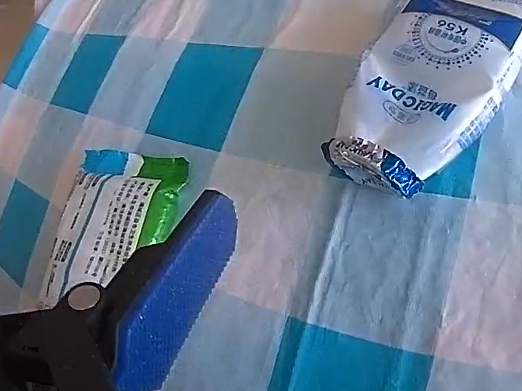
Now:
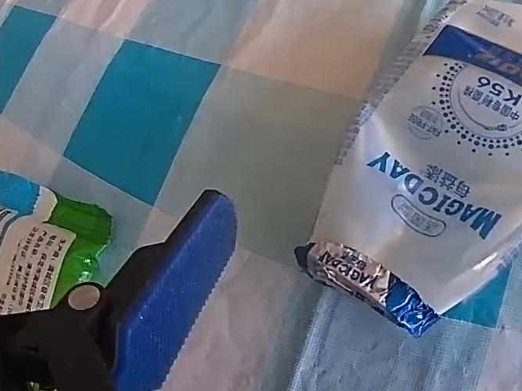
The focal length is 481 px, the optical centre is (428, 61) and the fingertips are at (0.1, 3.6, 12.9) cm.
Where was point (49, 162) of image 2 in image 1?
[133, 137]
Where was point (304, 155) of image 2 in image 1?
[327, 94]
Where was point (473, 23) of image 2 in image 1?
out of view
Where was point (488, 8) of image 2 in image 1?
out of view
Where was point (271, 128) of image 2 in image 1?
[304, 83]
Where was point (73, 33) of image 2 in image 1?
[143, 45]
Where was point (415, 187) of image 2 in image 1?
[400, 96]
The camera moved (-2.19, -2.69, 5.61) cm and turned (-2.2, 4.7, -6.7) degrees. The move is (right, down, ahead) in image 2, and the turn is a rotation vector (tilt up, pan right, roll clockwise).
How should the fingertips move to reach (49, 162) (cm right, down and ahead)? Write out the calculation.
Match in image 1: (133, 137)
Lens distortion: too large to triangulate
Estimated depth: about 14.2 cm
Right of the camera: about -14.9 cm
Down from the camera: about 4.0 cm
From the fingertips = (right, down, depth) - fingertips = (-14.9, 4.0, 14.2) - (0.1, 3.6, 12.9) = (-15.0, 0.4, 1.3) cm
Between the fingers? no
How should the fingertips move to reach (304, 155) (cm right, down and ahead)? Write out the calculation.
Match in image 1: (327, 94)
Lens distortion: small
Corrected for the turn = (327, 94) rotated by (2.2, -4.7, 6.7) degrees = (283, 61)
Parallax in y = 61 - 155 = -94 px
Pixels from centre = 61 - 61 = 0 px
Depth = (focal length * move down - pixels from centre * move ahead) / parallax = (481 * (-2.69) - 0 * 5.61) / (-94) = (-1293.89 - 0) / (-94) = -1293.89 / (-94) = 13.8 cm
Right of the camera: about -3.7 cm
Down from the camera: about 2.8 cm
From the fingertips = (right, down, depth) - fingertips = (-3.7, 2.8, 13.8) - (0.1, 3.6, 12.9) = (-3.8, -0.8, 0.9) cm
Between the fingers? maybe
